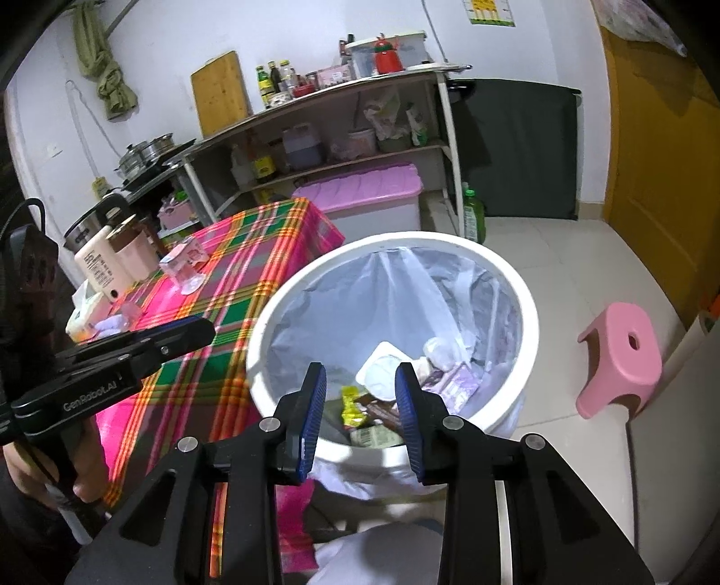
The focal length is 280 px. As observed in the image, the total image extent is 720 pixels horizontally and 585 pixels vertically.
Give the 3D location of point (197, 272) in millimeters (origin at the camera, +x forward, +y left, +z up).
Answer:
(393, 257, 49)

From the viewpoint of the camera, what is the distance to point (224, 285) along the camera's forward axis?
1.122 feet

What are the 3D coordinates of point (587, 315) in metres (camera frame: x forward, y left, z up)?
(0.678, -0.752, -0.041)

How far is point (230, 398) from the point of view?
205 millimetres

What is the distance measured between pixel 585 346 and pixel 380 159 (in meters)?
1.07

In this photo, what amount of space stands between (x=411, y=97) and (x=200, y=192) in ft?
3.21

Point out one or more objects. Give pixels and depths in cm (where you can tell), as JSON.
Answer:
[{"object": "pink stool", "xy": [623, 360]}, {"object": "bin", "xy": [386, 368], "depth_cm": 27.7}]

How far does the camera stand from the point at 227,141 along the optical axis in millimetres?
1070

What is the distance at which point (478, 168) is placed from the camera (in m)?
1.05

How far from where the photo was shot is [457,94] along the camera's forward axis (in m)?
0.89

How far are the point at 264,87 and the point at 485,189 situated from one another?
3.713 feet

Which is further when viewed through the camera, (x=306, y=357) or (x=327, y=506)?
(x=327, y=506)

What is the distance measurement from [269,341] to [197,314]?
140 mm

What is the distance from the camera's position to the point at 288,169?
1191 mm

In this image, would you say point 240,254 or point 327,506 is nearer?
point 240,254

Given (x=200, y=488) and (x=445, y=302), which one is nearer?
(x=200, y=488)

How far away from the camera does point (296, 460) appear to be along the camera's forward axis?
0.07m

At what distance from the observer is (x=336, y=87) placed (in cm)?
65.8
